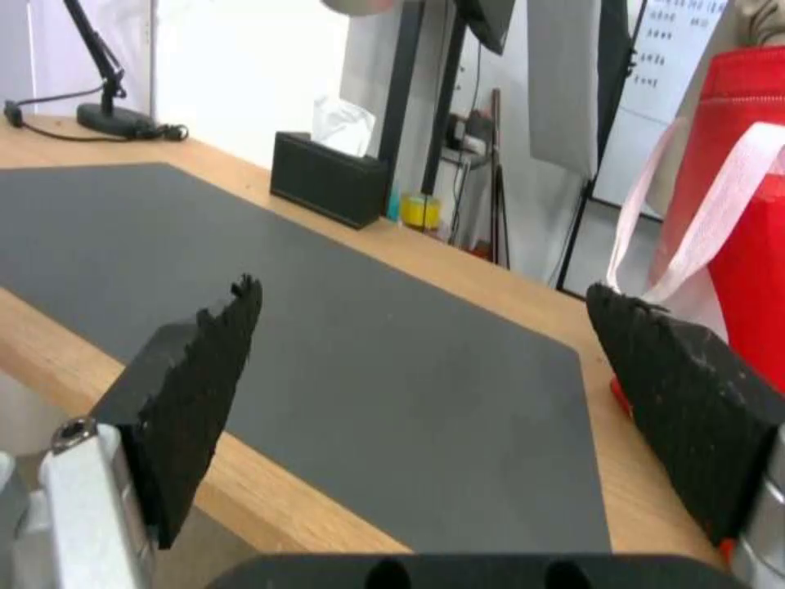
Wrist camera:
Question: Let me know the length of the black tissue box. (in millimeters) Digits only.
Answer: 239

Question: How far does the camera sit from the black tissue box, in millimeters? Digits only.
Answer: 771

